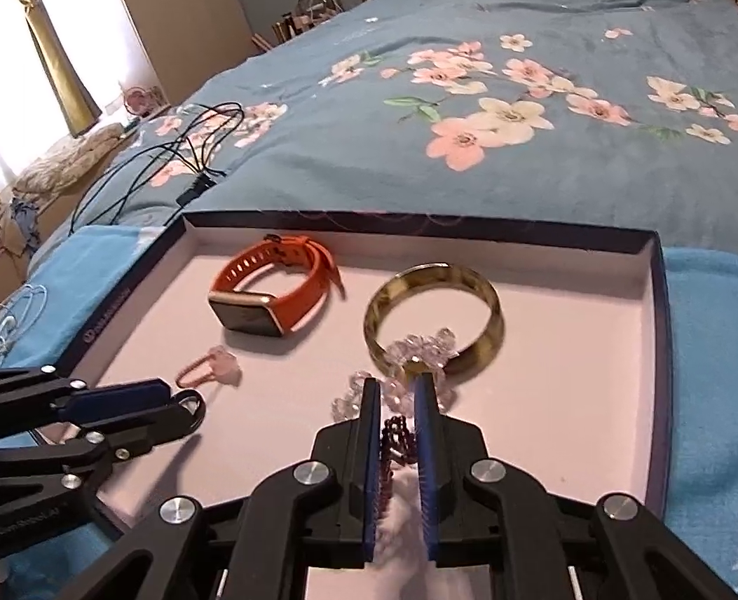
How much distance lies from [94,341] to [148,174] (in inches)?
25.19

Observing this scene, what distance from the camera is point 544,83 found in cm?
53.0

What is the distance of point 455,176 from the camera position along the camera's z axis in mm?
384

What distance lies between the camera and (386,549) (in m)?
0.13

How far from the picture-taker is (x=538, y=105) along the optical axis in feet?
1.43

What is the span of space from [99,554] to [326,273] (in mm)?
191

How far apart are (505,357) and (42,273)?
1.602 ft

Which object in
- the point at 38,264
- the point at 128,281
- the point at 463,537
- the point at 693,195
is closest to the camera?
the point at 463,537

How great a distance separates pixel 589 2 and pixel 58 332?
1.44 meters

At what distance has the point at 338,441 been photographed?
0.09m

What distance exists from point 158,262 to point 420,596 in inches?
10.17

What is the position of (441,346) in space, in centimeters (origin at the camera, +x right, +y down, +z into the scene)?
(2.9, 1.9, 17.3)

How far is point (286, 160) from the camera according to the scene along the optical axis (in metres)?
0.48

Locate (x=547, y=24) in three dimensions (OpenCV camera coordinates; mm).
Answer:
(374, -585, 721)

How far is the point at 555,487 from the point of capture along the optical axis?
0.421ft

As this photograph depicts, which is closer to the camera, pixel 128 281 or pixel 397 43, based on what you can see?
pixel 128 281

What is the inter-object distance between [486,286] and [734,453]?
130 mm

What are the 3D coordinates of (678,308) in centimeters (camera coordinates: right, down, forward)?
(13.4, 0.5, 15.3)

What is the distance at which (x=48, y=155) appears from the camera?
69.76 inches

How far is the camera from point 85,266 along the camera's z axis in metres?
0.36

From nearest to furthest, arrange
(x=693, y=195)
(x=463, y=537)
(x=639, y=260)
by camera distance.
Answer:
(x=463, y=537) → (x=639, y=260) → (x=693, y=195)

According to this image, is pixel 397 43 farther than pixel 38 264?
No

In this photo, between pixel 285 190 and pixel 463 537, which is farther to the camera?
pixel 285 190
